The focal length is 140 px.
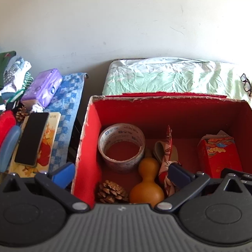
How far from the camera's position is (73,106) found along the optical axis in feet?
1.363

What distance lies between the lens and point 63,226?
0.140 feet

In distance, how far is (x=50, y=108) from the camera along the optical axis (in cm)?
41.0

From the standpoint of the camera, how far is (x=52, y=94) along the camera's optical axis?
446mm

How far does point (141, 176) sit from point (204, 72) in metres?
0.461

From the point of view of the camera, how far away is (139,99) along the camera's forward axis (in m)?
0.217

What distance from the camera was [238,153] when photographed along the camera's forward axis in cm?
22.7

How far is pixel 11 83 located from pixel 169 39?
603mm

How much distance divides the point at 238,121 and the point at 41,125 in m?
0.484

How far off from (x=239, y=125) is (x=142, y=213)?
0.286m

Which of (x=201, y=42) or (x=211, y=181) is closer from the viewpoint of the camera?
(x=211, y=181)

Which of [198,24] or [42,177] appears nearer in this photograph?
[42,177]

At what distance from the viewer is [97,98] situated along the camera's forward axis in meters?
0.219

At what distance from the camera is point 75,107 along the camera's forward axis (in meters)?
0.414

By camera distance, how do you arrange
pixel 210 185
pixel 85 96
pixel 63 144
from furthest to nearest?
pixel 85 96 → pixel 63 144 → pixel 210 185

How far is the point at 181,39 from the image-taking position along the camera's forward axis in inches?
18.25

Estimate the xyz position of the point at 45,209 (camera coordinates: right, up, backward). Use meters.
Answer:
(-0.036, -0.037, -0.049)

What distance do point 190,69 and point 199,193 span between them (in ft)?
1.681

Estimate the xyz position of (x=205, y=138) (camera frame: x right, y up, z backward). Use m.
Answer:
(0.160, -0.025, -0.257)

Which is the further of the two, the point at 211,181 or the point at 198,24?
the point at 198,24

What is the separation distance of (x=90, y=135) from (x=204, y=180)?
170 millimetres

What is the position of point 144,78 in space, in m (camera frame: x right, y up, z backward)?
(0.060, 0.155, -0.449)

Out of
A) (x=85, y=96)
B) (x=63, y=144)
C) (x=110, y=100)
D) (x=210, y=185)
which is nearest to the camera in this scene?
(x=210, y=185)
